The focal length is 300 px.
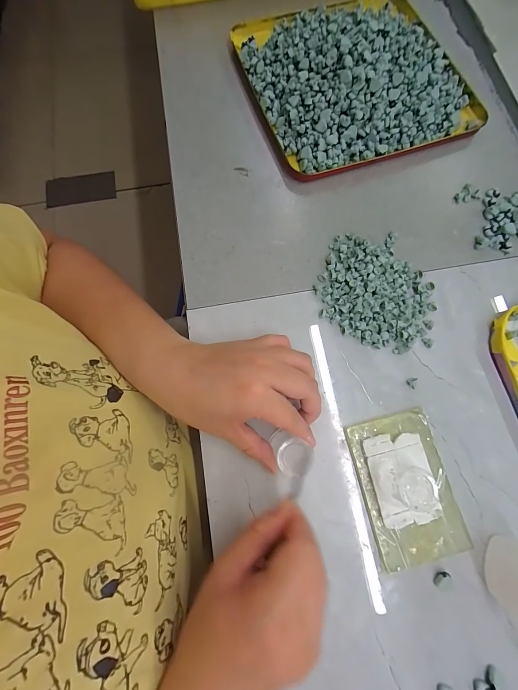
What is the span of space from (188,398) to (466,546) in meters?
0.239

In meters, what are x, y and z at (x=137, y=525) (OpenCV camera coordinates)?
(-0.077, 0.115, 0.206)

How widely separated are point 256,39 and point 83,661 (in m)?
0.573

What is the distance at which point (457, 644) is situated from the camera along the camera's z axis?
0.746 feet

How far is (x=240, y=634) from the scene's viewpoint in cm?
16.5

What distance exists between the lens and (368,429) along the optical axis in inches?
10.07

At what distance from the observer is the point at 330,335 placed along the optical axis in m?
0.278

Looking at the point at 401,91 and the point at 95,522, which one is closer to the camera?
the point at 95,522

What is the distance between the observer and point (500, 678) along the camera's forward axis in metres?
0.221

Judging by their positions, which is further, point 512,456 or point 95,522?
point 512,456

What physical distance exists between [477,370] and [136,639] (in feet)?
1.023

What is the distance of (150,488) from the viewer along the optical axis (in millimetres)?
222

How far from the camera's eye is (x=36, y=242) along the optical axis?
0.282 metres

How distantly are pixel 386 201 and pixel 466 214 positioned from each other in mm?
86

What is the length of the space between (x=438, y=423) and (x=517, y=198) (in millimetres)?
253

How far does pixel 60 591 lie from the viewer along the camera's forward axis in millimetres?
168

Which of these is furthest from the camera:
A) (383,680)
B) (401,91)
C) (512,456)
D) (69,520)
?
(401,91)

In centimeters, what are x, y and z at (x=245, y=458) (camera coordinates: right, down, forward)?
(-1.0, 9.2, 25.8)

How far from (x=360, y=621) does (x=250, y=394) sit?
0.617ft

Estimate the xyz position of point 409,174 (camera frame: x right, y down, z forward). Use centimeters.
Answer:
(16.8, -19.0, 31.8)

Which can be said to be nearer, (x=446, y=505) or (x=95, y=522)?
(x=95, y=522)

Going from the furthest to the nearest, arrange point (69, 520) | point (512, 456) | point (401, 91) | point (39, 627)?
1. point (401, 91)
2. point (512, 456)
3. point (69, 520)
4. point (39, 627)

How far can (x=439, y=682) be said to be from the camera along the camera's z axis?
0.224 metres
